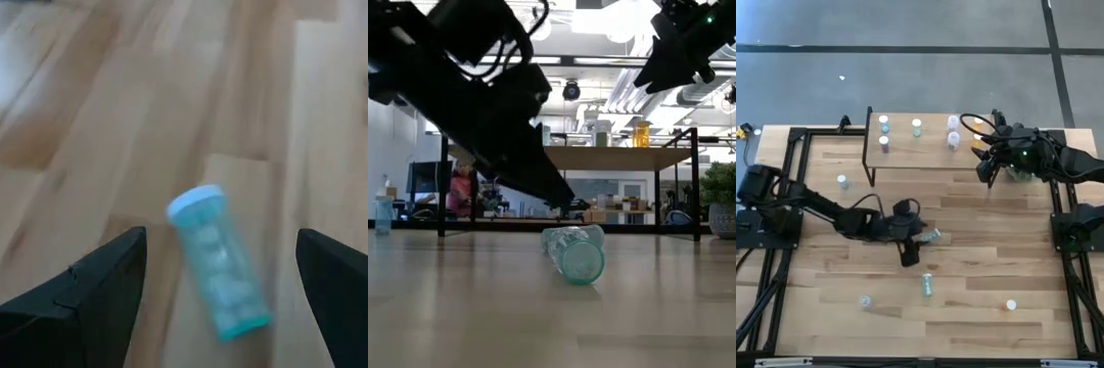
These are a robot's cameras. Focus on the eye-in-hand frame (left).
How far past the fingertips, in the pointing direction, is the green bottle located at (218, 263)? A rough figure will do. Write numbers in words. three centimetres
